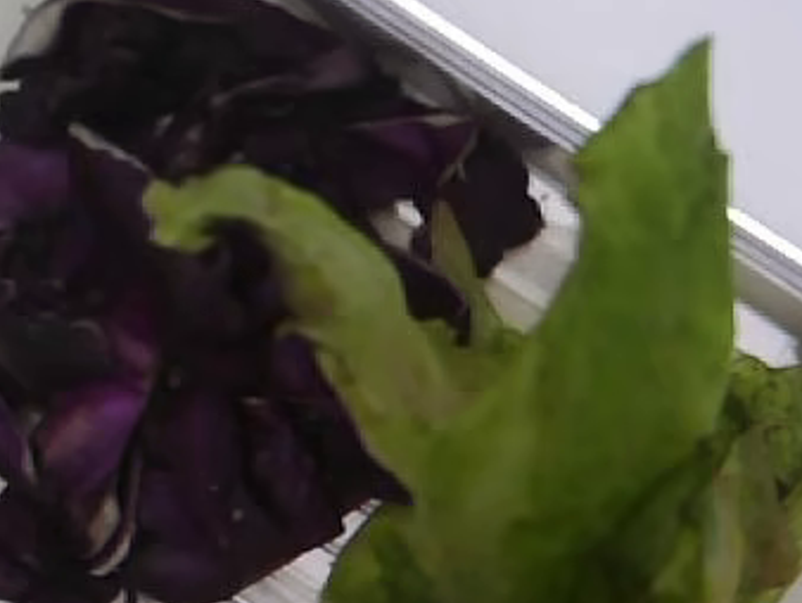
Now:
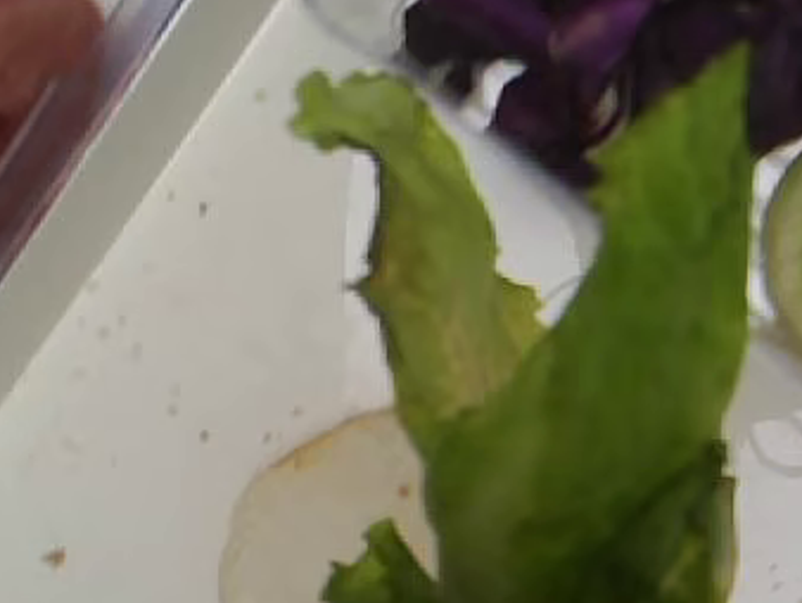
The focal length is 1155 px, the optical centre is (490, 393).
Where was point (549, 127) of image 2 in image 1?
[27, 568]
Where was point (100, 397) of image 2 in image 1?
out of view
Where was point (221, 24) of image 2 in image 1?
out of view
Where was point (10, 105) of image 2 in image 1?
out of view
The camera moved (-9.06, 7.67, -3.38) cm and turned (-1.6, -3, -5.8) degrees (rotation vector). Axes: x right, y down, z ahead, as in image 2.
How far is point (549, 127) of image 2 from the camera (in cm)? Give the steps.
Match in image 1: (27, 568)
Lens distortion: small
Without the rotation = (27, 568) rotated by (1.6, 3, 5.8) degrees = (84, 489)
Disparity in x = 84 - 549 = -465 px
Pixels from centre = 84 - 490 = -406 px
Depth = (focal length * move right - pixels from centre * move ahead) / disparity = (1155 * (-9.06) - (-406) * (-3.38)) / (-465) = (-10464.3 - 1372.28) / (-465) = -11836.58 / (-465) = 25.5 cm
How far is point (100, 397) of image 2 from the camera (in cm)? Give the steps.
Match in image 1: out of view, so can't triangulate
Estimated depth ~ 31.1 cm
